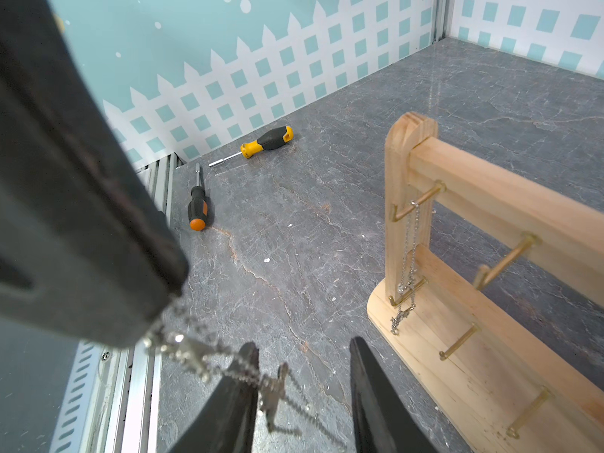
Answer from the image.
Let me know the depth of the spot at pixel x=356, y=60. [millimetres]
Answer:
640 mm
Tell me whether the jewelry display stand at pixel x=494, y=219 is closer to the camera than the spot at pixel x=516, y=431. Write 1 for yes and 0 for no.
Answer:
1
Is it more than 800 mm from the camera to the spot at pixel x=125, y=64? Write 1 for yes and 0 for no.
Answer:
0
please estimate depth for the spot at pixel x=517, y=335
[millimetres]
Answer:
150 mm
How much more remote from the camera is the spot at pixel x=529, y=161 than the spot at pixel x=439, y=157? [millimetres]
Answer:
209 mm
